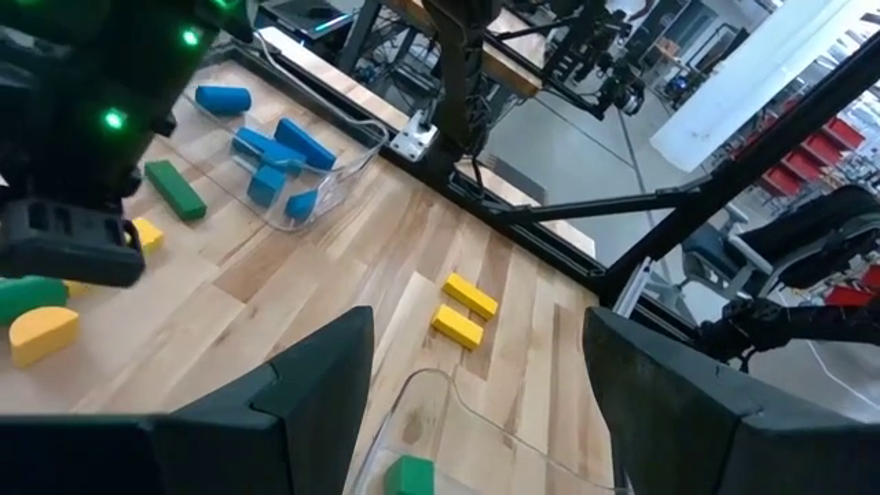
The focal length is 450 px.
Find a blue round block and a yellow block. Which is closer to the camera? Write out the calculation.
Blue round block: pixel (224, 101), depth ≈ 56.8 cm
Yellow block: pixel (44, 329), depth ≈ 30.3 cm
Depths: 30.3 < 56.8
Closer to the camera: yellow block
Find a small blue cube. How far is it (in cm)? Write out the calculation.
Location: (267, 180)
Endpoints: (257, 202), (274, 168)
Span in pixels = √((274 - 257)² + (202 - 168)²) = 38 px
True span ≈ 4.4 cm
Distance = focal length × true span / span in pixels = 450 × 4.4 / 38 = 52.1 cm
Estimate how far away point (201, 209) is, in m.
0.452
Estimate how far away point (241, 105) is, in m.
0.590
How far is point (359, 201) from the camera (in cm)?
61.0
